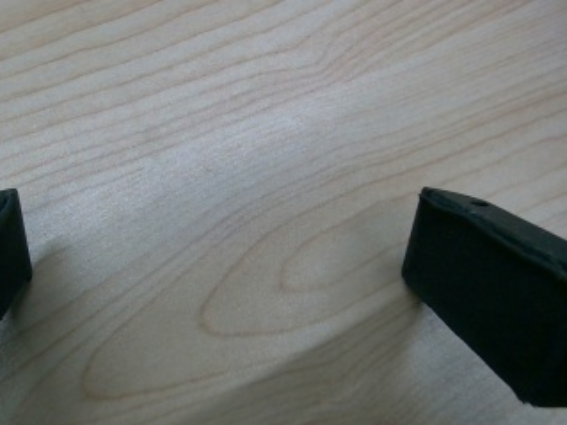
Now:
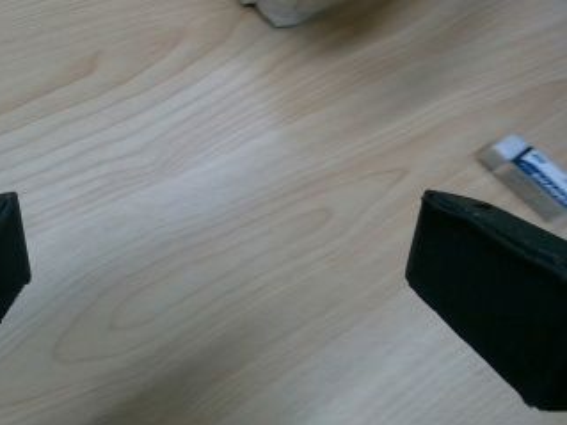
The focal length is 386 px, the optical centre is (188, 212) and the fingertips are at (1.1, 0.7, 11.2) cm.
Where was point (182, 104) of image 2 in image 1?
out of view
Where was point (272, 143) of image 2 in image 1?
[488, 38]
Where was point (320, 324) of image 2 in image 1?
out of view
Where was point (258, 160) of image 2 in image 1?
[470, 62]
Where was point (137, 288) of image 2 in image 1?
[316, 232]
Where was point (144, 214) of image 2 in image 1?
[313, 129]
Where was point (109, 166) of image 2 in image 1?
[255, 64]
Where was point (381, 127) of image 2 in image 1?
out of view
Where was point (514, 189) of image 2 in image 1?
out of view
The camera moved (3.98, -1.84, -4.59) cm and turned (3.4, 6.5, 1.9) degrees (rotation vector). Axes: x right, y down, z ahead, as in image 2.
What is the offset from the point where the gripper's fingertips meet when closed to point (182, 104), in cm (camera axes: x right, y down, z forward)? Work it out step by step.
In image 1: out of view, so can't triangulate
Estimated depth ≈ 18.7 cm
Right of the camera = (x - centre x) × depth / focal length = (182 - 188) × 18.7 / 386 = -0.3 cm
Down from the camera = (y - centre y) × depth / focal length = (104 - 212) × 18.7 / 386 = -5.2 cm
From the fingertips = (right, down, depth) - fingertips = (-0.3, -5.2, 18.7) - (1.1, 0.7, 11.2) = (-1.4, -5.9, 7.5) cm
Between the fingers? no
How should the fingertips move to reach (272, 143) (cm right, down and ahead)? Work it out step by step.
In image 1: (488, 38)
Lens distortion: small
Without the rotation = (488, 38) rotated by (-3.4, -6.5, -1.9) degrees = (412, 68)
Disparity in x = 412 - 272 = 140 px
Pixels from centre = 412 - 188 = 224 px
Depth = (focal length × move right - pixels from centre × move ahead) / disparity = (386 × 3.98 - 224 × (-4.59)) / 140 = (1536.28 - (-1028.16)) / 140 = 2564.44 / 140 = 18.3 cm
Right of the camera = (x - centre x) × depth / focal length = (272 - 188) × 18.3 / 386 = 4.0 cm
Down from the camera = (y - centre y) × depth / focal length = (143 - 212) × 18.3 / 386 = -3.3 cm
From the fingertips = (right, down, depth) - fingertips = (4.0, -3.3, 18.3) - (1.1, 0.7, 11.2) = (2.9, -4.0, 7.1) cm
Between the fingers? no
